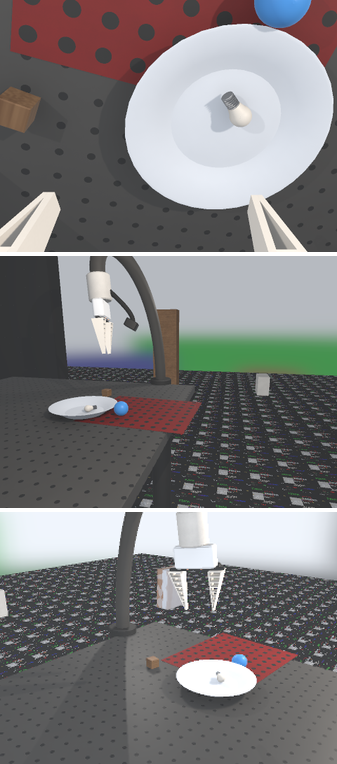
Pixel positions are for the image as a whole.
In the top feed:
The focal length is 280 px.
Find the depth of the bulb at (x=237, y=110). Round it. 0.24 m
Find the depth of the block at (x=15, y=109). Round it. 0.23 m
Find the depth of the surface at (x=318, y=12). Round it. 0.22 m
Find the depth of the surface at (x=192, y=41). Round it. 0.21 m
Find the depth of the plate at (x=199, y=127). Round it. 0.27 m
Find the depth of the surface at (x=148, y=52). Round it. 0.23 m
